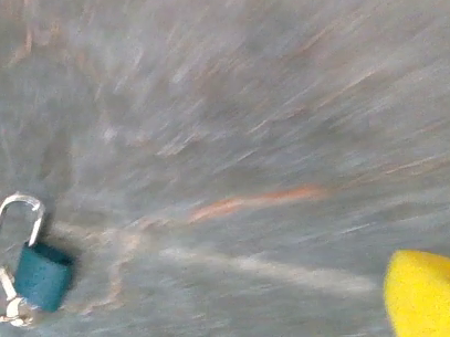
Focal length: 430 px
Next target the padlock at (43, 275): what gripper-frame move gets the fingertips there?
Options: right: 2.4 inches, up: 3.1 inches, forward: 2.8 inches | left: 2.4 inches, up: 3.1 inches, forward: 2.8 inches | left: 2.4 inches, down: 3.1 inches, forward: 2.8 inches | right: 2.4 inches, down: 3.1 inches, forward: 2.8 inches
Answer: left: 2.4 inches, down: 3.1 inches, forward: 2.8 inches
